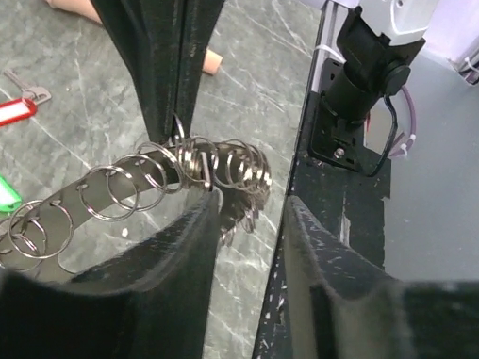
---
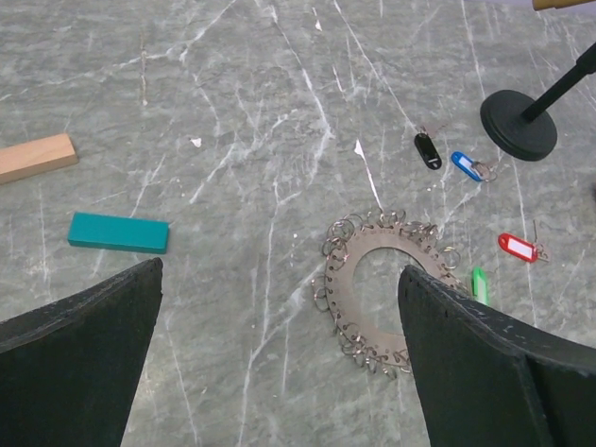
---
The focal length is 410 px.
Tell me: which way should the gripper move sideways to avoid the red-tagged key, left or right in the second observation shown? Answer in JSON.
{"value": "left"}
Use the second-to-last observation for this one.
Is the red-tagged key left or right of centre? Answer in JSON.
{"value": "left"}
